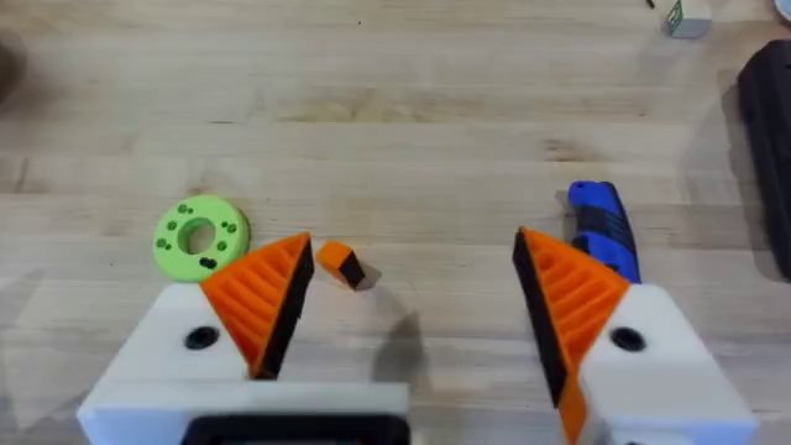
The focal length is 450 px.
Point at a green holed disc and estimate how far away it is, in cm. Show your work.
Pixel: (204, 209)
Edges: (157, 264), (237, 210)
Apparent size = sqrt((237 - 157)^2 + (264 - 210)^2) = 97 px
Real size: about 8.9 cm
Distance = focal length * real size / apparent size = 450 * 8.9 / 97 = 41.3 cm
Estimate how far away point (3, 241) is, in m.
0.47
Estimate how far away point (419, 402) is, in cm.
39.2
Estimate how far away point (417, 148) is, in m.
0.48
